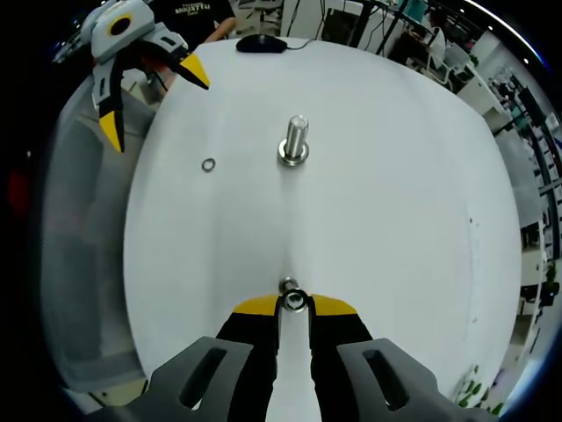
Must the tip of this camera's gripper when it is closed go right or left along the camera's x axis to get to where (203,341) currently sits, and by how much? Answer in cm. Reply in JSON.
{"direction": "left", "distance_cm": 3.6}

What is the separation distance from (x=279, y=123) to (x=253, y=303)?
0.729ft

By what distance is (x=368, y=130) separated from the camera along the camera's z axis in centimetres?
24.5

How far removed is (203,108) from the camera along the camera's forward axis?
0.230 m

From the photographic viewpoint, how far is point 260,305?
0.285ft

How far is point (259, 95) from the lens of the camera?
24.3cm

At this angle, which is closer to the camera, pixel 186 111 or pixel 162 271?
pixel 162 271

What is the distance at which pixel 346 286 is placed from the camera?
19.0 cm

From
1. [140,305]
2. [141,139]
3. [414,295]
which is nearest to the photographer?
[140,305]

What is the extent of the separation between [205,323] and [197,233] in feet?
0.336

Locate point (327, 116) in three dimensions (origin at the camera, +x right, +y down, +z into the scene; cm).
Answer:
(6.0, -14.5, 24.2)

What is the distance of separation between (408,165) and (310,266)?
21.5 centimetres

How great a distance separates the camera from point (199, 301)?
0.563 ft

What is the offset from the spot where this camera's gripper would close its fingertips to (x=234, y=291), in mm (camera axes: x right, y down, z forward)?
(-59, 18, 53)

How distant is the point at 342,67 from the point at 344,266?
1.248ft

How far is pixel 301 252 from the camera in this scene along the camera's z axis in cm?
19.4

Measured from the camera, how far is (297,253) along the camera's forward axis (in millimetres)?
194

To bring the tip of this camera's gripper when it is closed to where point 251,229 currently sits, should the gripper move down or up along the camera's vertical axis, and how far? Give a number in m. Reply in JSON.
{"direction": "up", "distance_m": 0.047}

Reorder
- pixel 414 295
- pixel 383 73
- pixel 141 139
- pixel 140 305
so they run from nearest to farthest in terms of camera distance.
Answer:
pixel 140 305, pixel 414 295, pixel 141 139, pixel 383 73

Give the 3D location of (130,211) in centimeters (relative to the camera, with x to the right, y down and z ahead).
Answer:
(-21.2, -0.5, 18.5)

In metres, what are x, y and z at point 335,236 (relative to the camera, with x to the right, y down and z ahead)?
(0.053, 0.023, 0.202)

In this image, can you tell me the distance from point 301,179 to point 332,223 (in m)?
0.062

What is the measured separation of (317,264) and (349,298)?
0.185 ft

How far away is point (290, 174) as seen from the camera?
0.214 metres

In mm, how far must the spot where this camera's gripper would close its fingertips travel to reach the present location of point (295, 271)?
64

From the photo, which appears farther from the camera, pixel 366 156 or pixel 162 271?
pixel 366 156
